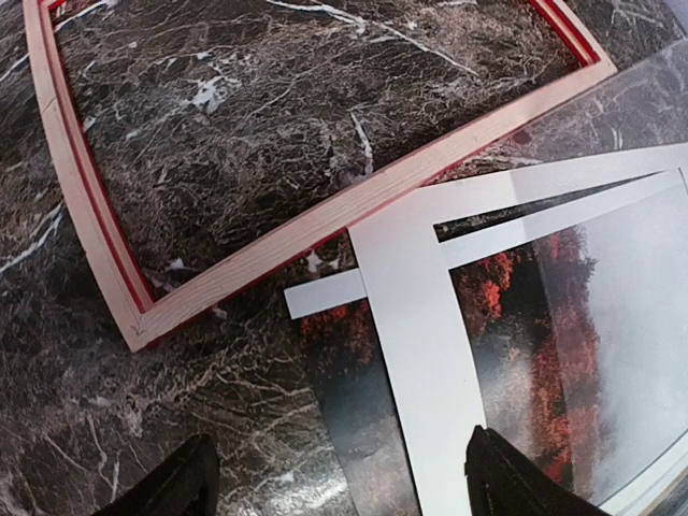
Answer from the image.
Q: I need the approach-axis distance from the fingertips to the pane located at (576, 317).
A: 119 millimeters
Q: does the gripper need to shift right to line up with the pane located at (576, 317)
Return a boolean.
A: True
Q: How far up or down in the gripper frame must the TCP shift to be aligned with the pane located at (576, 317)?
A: Down by 37 millimeters
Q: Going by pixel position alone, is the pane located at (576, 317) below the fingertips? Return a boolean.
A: False
